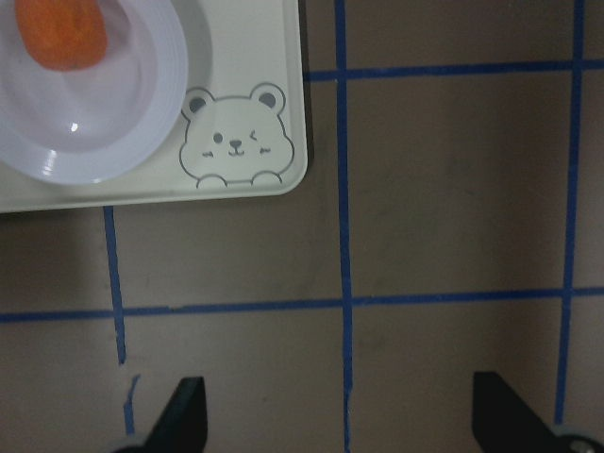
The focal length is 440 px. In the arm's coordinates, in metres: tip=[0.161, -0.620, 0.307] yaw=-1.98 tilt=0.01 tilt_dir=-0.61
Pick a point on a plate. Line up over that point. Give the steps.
Plate: pixel (82, 126)
Spot straight below the gripper: (316, 257)
Offset right in the picture ≈ -0.233 m
Offset up in the picture ≈ 0.137 m
Picture right, in the arm's axes = (cos(yaw), sin(yaw)) = (cos(-1.98), sin(-1.98)) = (-0.398, -0.917)
Picture up, in the arm's axes = (-sin(yaw), cos(yaw)) = (0.917, -0.398)
Move = offset right × picture right + offset up × picture up = -0.233 × (-0.398, -0.917) + 0.137 × (0.917, -0.398) = (0.218, 0.159) m
Target = tip + move = (0.161, -0.620) + (0.218, 0.159) = (0.379, -0.461) m
Distance to move = √(0.218² + 0.159²) = 0.270 m
Already lined up (within 0.02 m)? 0.270 ≥ 0.02, so no
